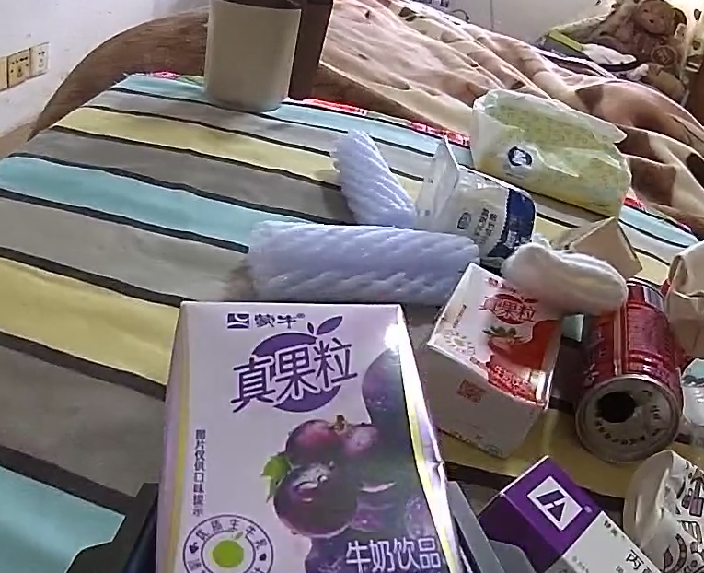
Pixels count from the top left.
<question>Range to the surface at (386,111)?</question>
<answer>Seen from the camera, the surface at (386,111) lies at a depth of 633 mm.</answer>
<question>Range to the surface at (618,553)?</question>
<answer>Seen from the camera, the surface at (618,553) lies at a depth of 154 mm.</answer>
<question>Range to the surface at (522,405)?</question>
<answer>Seen from the camera, the surface at (522,405) lies at a depth of 194 mm.</answer>
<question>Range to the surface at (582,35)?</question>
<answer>Seen from the camera, the surface at (582,35) lies at a depth of 2242 mm.</answer>
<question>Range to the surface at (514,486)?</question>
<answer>Seen from the camera, the surface at (514,486) lies at a depth of 168 mm.</answer>
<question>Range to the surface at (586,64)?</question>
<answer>Seen from the camera, the surface at (586,64) lies at a depth of 1540 mm.</answer>
